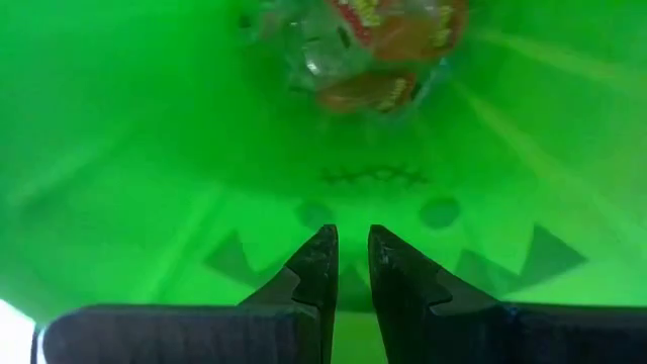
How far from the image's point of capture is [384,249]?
3.35 inches

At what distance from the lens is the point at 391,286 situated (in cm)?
7.9

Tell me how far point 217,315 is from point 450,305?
4.3cm

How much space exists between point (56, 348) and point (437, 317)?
5.3cm

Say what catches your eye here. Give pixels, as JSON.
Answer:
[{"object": "clear-and-red candy", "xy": [373, 46]}, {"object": "green bucket", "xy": [152, 151]}]

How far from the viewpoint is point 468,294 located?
0.206 ft

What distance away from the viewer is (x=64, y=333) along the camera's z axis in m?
0.034

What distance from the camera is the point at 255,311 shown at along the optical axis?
35 millimetres

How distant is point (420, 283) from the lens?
0.067 metres

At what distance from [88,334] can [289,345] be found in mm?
21

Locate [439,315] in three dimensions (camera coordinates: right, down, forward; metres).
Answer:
(0.020, 0.023, 0.056)

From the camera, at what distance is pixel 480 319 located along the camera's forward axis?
46 millimetres

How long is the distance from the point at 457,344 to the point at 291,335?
0.100ft

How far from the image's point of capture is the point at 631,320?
0.035 m

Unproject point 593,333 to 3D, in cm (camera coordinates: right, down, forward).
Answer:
(2.9, 1.6, 3.5)
